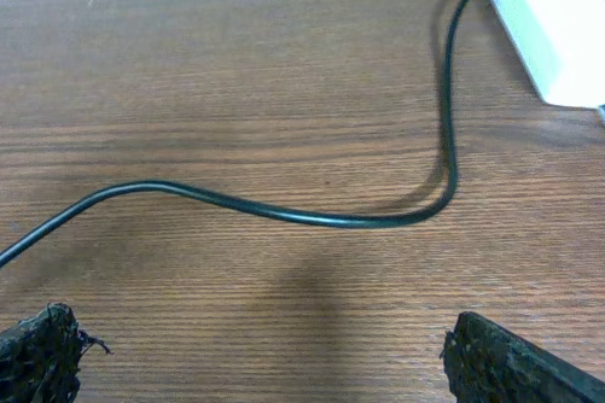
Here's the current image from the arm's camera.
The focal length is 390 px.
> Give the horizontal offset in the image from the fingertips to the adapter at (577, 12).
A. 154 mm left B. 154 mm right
B.
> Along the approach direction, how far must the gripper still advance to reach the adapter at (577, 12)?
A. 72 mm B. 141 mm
B.
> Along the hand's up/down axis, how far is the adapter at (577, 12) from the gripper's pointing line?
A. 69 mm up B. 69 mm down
A.
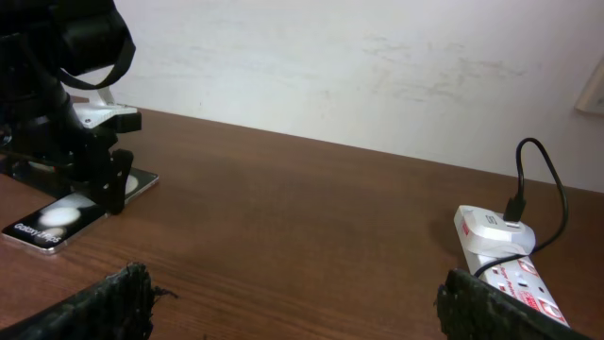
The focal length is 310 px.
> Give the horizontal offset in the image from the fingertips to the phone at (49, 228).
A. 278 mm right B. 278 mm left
B.
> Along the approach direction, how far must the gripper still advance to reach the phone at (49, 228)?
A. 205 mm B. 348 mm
A.
